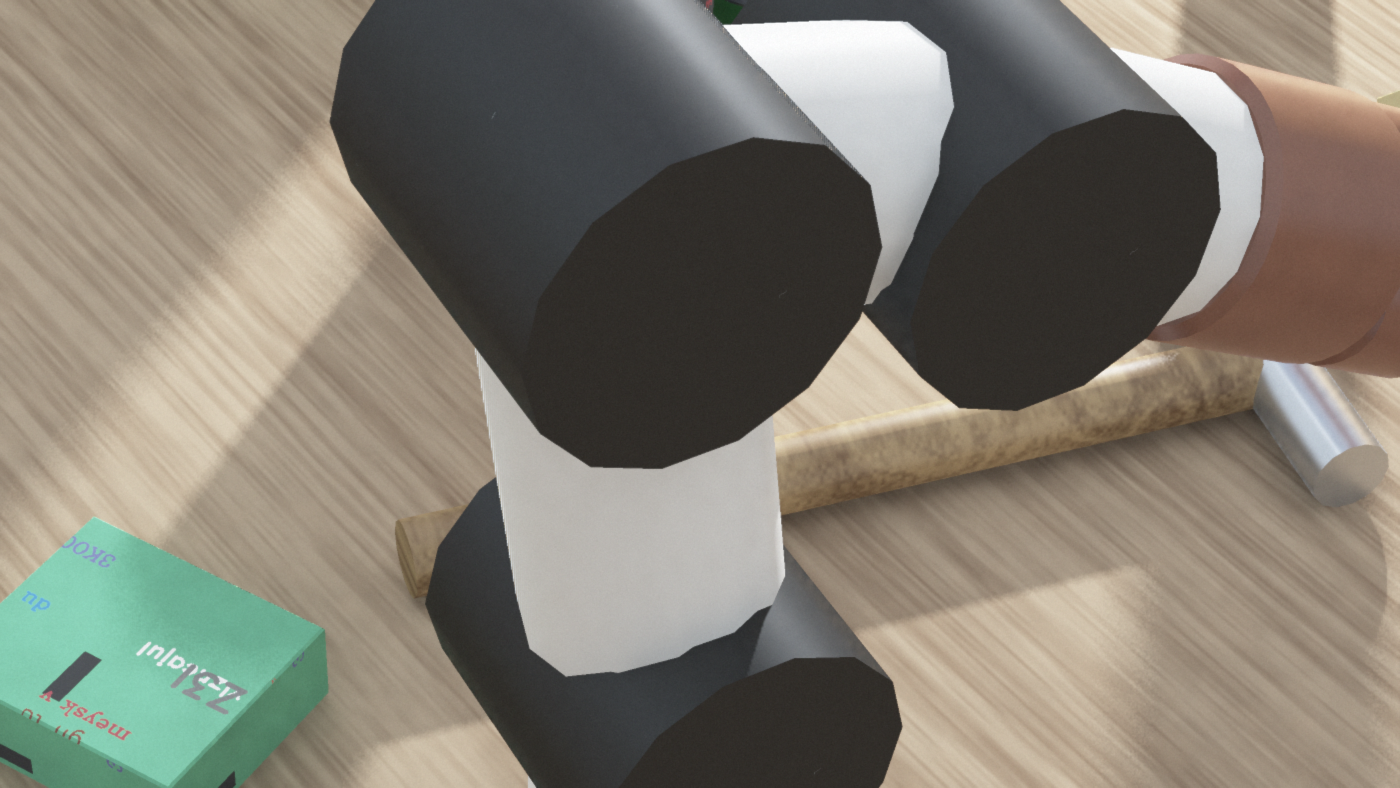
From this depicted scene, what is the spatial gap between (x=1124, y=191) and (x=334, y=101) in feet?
0.591

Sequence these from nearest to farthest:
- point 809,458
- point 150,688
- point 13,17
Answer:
point 150,688 < point 809,458 < point 13,17

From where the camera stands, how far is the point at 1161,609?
1.042 metres

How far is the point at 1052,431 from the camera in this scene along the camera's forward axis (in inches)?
42.28

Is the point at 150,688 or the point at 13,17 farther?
the point at 13,17

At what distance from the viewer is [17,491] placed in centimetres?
106.3

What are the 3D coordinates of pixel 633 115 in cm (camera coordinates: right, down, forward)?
(-1.3, -5.6, 67.2)

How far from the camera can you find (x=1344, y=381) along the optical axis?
1.124m

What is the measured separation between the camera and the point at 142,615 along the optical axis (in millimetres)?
985

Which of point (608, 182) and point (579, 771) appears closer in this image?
point (608, 182)

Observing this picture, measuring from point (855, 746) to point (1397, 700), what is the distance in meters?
0.263

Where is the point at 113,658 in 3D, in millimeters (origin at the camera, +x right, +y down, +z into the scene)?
(-170, 77, 972)

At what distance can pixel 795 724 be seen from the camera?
802mm

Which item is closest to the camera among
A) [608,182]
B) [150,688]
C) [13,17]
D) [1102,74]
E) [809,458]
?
[608,182]

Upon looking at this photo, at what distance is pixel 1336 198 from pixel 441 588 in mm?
243

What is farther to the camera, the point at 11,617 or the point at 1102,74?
the point at 11,617

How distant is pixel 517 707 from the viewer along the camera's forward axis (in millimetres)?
816

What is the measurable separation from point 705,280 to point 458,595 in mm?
176

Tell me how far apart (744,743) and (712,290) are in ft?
0.489

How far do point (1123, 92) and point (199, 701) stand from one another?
35.3 cm

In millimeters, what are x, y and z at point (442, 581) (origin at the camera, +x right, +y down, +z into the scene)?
(-65, 47, 841)

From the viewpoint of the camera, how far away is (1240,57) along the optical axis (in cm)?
125.6

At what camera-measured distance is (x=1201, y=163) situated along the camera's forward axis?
770mm
